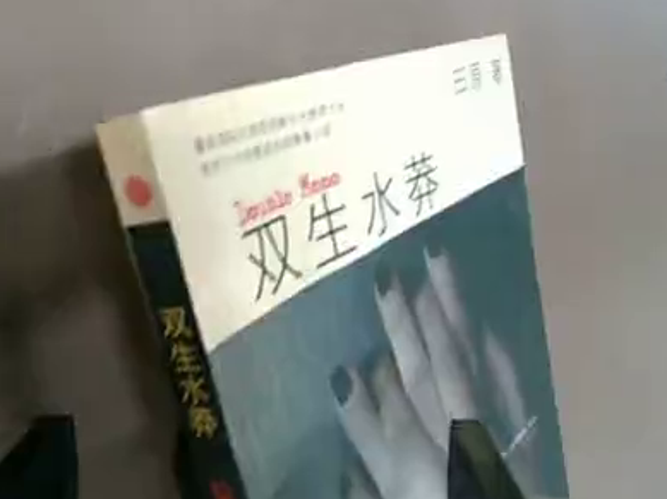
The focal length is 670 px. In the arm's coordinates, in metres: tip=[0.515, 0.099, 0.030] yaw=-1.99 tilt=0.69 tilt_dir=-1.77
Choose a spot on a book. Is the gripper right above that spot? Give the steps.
Book: pixel (326, 223)
Spot straight below the gripper: (266, 430)
Gap right in the image: about 0.019 m
Gap up in the image: about 0.049 m
Image right, in the arm's axes = (cos(yaw), sin(yaw)) = (cos(-1.99), sin(-1.99)) = (-0.407, -0.913)
Image up, in the arm's axes = (-sin(yaw), cos(yaw)) = (0.913, -0.407)
Move = gap right * image right + gap up * image up = 0.019 * (-0.407, -0.913) + 0.049 * (0.913, -0.407) = (0.037, -0.037) m
Goal = tip + move = (0.515, 0.099) + (0.037, -0.037) = (0.552, 0.062) m
Distance to move = sqrt(0.037^2 + (-0.037)^2) = 0.052 m
Lined up (within 0.02 m)? 0.052 >= 0.02, so no
